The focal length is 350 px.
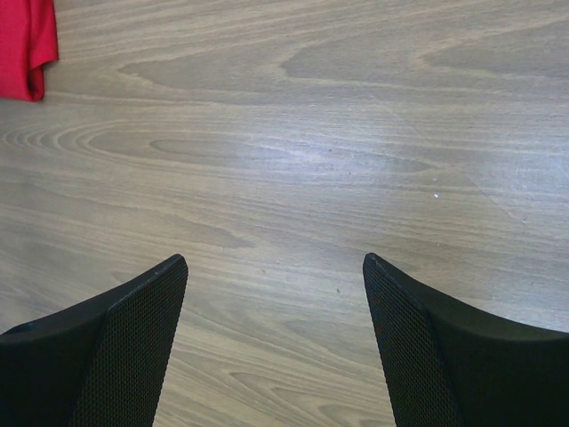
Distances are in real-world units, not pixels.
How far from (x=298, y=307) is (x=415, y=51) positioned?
0.213 metres

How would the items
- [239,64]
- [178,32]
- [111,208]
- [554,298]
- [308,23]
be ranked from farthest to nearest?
[111,208]
[178,32]
[239,64]
[308,23]
[554,298]

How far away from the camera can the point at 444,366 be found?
0.073 metres

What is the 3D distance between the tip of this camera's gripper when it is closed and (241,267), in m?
0.172

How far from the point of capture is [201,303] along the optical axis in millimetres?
340

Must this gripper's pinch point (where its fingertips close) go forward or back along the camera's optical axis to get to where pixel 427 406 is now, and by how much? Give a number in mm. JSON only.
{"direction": "back", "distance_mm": 67}

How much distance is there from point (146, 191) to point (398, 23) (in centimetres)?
27.4

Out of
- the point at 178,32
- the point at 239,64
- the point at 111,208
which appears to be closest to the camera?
the point at 239,64

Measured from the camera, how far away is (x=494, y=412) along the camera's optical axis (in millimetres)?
60

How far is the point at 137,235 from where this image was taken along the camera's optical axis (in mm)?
369

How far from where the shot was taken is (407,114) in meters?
0.243

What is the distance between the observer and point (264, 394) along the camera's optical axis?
318 mm

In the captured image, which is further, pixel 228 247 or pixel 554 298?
pixel 228 247

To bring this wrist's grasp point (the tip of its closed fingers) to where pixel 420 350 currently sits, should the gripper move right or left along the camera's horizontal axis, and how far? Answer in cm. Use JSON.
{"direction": "right", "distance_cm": 3.9}

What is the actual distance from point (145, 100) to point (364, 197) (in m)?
0.239

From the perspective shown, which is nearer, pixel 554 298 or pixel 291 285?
pixel 554 298

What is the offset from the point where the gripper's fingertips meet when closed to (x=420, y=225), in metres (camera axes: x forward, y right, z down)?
(0.097, 0.100, -0.012)

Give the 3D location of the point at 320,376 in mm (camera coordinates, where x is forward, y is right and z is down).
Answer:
(291, 28, 135)

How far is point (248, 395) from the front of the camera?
32.6cm

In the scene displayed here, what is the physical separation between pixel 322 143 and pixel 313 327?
15.0cm

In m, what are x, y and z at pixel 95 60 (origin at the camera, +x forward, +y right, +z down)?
(0.372, -0.206, -0.167)

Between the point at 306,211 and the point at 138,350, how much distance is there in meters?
0.196

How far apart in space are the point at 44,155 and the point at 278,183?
0.328 metres

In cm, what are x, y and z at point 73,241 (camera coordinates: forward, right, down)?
(41.9, -25.9, 3.2)

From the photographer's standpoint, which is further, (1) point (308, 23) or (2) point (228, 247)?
(2) point (228, 247)

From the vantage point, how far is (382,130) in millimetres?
251

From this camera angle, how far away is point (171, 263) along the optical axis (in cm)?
13.2
